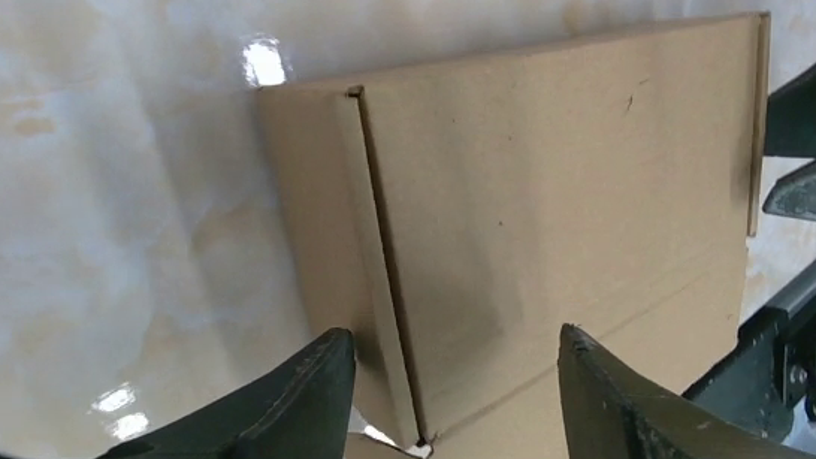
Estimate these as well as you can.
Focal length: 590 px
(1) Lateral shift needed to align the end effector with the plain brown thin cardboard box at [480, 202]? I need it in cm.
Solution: right 0.6 centimetres
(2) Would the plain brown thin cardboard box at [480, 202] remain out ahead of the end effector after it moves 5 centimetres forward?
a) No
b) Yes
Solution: a
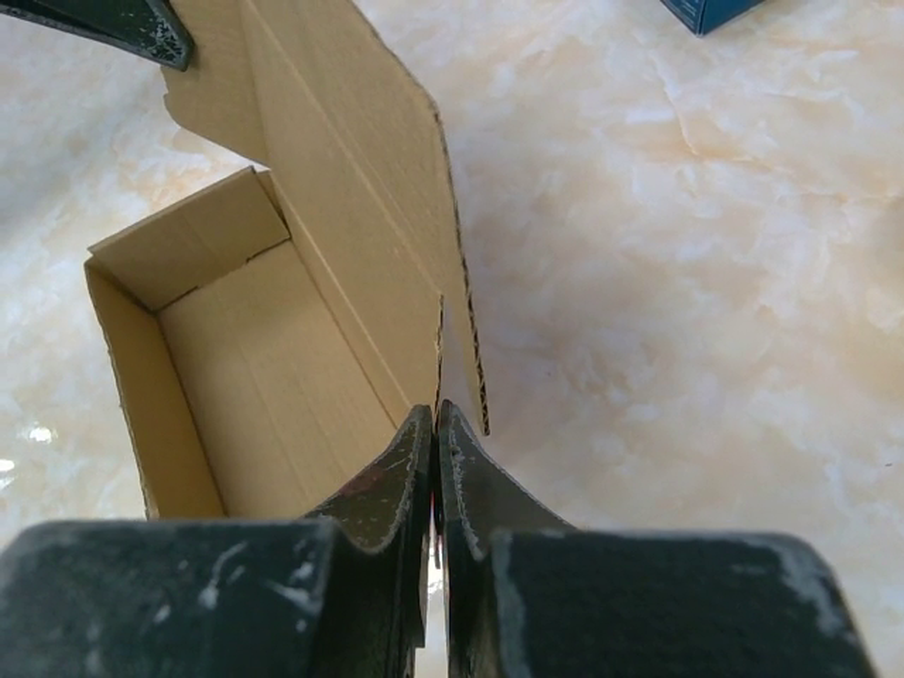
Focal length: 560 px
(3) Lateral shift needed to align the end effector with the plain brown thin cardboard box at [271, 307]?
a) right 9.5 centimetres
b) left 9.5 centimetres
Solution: b
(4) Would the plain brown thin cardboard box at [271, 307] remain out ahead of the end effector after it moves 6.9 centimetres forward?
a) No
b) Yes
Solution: b
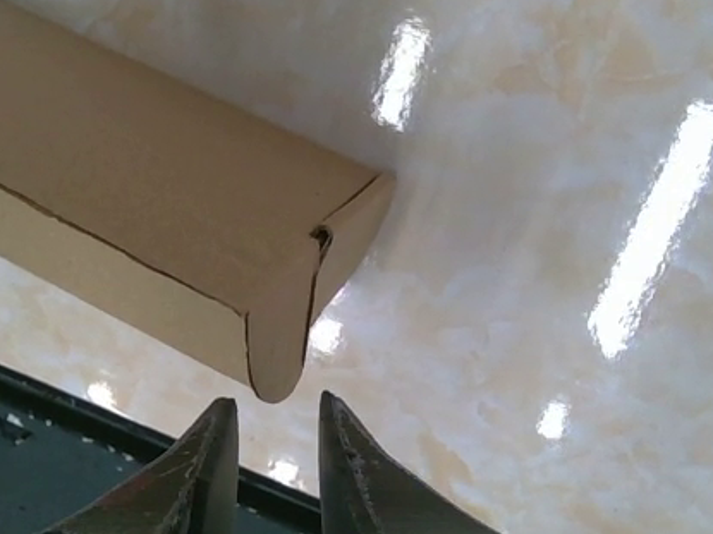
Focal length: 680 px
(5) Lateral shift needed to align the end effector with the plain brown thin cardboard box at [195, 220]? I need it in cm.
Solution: left 1.9 centimetres
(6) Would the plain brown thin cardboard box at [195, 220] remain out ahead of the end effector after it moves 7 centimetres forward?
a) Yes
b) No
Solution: b
